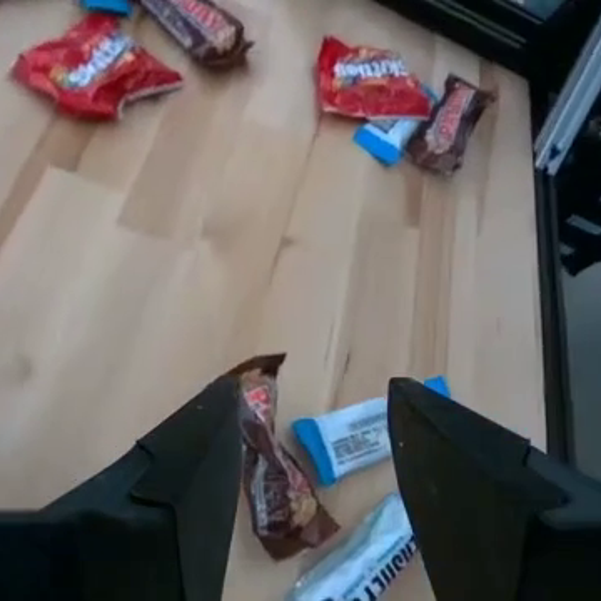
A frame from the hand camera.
remaining gripper advance to the dark brown candy seen at [294, 525] (centimetres) ... 9
vertical error from the tool axis to the dark brown candy seen at [294, 525], wrist view (centimetres; use signs: + is down) ... 11
